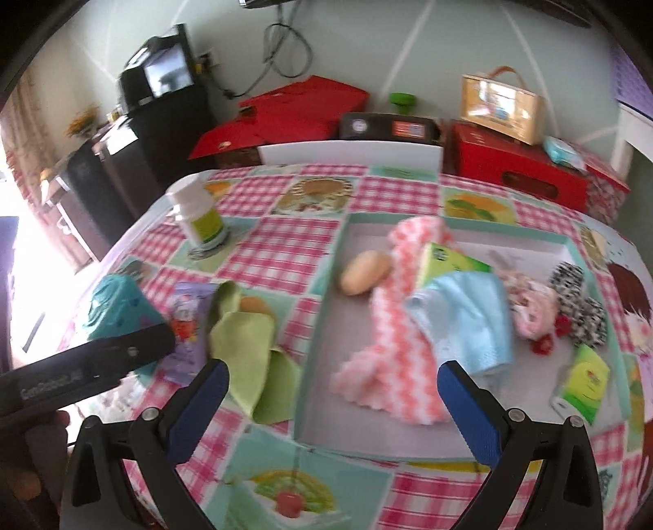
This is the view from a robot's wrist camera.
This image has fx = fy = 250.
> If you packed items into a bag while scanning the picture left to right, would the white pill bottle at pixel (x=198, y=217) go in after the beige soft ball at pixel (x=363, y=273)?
No.
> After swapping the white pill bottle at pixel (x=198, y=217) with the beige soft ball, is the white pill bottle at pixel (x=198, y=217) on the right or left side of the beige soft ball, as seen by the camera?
Right.
